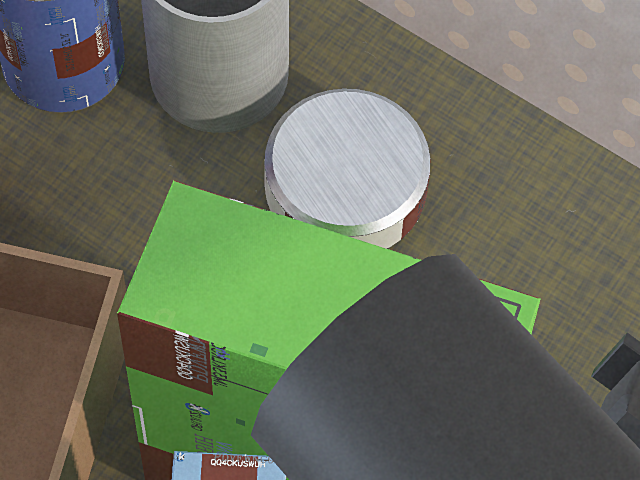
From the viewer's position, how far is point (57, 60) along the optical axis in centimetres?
113.0

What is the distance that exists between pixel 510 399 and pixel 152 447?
0.490m

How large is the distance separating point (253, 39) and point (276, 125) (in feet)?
0.197

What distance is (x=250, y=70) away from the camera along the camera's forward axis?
1130mm

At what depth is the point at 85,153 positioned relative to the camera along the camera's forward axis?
1.175m

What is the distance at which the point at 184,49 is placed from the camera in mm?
1108

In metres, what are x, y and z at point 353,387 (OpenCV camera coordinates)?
(0.009, 0.038, 0.576)

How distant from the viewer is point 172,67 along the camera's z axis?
1132 millimetres

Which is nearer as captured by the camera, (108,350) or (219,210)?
(219,210)

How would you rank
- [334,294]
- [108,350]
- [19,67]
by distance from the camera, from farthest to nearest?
[19,67], [108,350], [334,294]

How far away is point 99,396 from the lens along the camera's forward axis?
1077 mm

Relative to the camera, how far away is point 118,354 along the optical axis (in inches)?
43.50

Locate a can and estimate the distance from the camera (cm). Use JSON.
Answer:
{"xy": [349, 166], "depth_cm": 113.5}

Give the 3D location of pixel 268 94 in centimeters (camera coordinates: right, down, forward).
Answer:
(-2.7, -7.6, 116.7)

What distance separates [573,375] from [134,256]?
23.3cm

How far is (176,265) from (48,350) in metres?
0.229

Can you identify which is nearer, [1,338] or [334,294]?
[334,294]

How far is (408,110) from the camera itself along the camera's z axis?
46.80 inches
